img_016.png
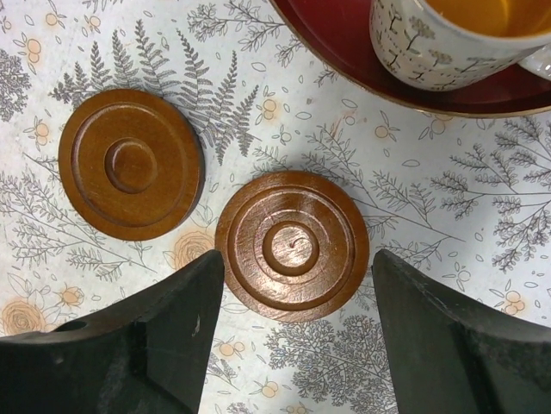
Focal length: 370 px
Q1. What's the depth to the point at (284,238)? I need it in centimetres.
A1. 26.7

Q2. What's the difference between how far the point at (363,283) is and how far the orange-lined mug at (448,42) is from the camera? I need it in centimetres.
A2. 13.1

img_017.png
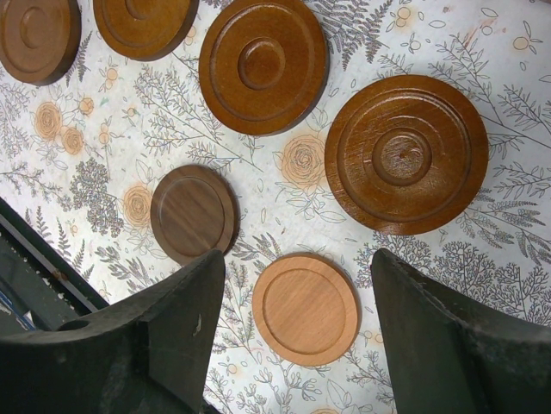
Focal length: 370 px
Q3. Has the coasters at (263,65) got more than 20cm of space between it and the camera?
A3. yep

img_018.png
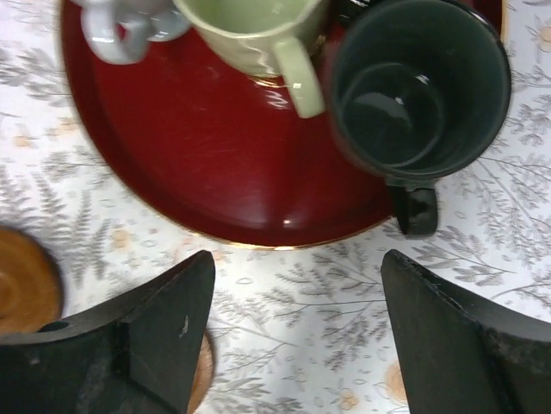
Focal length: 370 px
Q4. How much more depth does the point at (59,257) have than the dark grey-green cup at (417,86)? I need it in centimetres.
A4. 4.9

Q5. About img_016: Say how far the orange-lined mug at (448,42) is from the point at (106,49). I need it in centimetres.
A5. 23.8

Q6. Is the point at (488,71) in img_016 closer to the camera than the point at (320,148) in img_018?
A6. yep

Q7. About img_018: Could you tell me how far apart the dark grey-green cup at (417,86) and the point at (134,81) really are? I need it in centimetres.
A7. 20.6

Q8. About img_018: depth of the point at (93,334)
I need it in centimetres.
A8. 6.9

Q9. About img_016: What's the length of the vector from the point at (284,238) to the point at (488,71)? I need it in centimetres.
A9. 16.2

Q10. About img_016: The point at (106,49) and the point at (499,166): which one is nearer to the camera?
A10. point at (499,166)

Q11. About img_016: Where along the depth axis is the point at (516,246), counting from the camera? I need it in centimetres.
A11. 24.3

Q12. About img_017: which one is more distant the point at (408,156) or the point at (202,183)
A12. point at (202,183)

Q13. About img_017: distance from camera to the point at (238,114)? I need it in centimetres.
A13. 30.3

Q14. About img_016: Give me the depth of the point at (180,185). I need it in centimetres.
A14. 27.1

